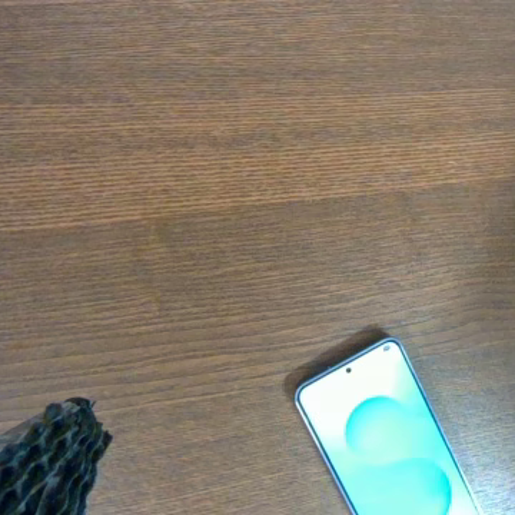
To be in line with the phone at (364, 402), the fingertips should slide 2.5 cm to the right.
In the gripper's forward direction, the gap from the tips to the phone at (364, 402) measures 13.6 cm.
